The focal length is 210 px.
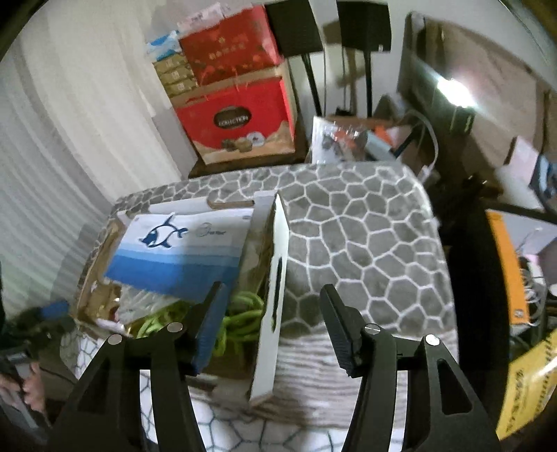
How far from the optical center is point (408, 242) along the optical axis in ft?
0.649

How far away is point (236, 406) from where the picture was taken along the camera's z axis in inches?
5.49

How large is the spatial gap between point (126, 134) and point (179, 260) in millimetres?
469

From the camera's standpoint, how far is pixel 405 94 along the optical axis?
644 millimetres

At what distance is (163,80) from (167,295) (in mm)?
723

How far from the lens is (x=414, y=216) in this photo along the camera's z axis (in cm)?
21.3

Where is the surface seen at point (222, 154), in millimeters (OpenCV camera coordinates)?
(-164, -247, 649)

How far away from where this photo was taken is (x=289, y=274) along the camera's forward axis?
210 millimetres

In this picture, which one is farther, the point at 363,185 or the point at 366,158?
the point at 366,158

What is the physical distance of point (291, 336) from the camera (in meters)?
0.173

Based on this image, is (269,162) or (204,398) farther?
(269,162)

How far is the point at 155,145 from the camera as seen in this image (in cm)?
51.0

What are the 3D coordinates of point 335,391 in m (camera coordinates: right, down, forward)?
(0.051, 0.132, 0.134)

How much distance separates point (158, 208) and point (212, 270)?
0.130 meters

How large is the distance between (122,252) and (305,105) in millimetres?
930

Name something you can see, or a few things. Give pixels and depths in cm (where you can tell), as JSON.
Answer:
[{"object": "cardboard box", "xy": [275, 278]}, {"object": "flat white-and-blue pack", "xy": [181, 253], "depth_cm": 18.5}, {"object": "grey blanket", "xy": [366, 243], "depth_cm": 21.0}, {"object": "red gift box", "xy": [240, 122], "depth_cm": 54.7}]

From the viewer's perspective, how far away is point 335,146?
0.562 meters

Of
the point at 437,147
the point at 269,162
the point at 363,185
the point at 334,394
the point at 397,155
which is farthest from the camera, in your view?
the point at 269,162
